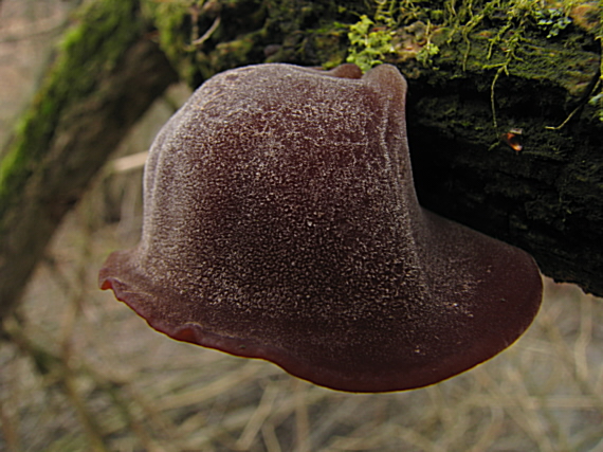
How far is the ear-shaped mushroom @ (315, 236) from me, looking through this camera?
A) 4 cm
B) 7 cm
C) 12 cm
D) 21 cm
B

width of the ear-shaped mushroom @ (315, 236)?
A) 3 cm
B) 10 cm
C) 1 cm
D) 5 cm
D

